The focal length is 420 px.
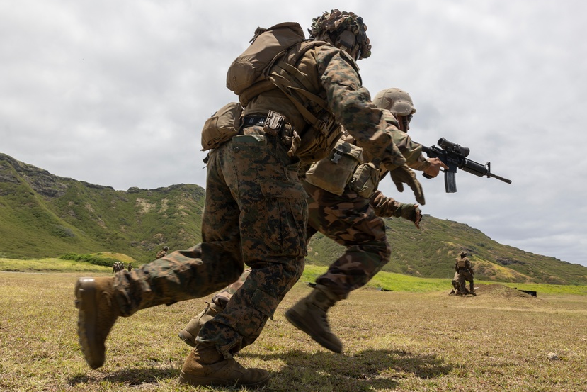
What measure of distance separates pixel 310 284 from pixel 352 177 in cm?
94

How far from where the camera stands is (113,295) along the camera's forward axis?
2.23m

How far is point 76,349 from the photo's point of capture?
9.34ft

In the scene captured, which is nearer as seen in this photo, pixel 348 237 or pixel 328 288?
pixel 328 288

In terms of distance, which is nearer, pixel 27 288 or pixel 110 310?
pixel 110 310

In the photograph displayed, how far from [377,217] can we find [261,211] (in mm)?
1476

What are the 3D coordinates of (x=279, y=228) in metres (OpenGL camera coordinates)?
(-0.08, -0.18, -2.35)

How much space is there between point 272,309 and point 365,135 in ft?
3.59

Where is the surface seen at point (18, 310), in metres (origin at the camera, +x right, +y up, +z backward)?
(-2.72, -1.13, -4.32)

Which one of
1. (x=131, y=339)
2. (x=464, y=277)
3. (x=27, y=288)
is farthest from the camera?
(x=464, y=277)

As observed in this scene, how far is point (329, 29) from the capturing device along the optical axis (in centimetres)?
330

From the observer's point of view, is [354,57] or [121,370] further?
[354,57]

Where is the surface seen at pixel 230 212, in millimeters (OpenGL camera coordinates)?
(-389, -100, -2646)

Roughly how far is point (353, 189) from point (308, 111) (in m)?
1.11

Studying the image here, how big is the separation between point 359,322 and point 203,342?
377 cm

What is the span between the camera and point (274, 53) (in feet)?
8.79

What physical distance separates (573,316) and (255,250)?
837cm

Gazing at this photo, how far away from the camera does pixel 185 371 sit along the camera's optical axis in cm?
216

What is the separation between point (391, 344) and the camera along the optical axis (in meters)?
3.89

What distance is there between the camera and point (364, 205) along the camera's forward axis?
3.56 m

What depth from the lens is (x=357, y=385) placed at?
2359 millimetres

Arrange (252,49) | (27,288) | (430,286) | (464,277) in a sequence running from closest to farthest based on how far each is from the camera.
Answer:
(252,49) < (27,288) < (464,277) < (430,286)

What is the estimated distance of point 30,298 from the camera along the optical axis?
5735 mm
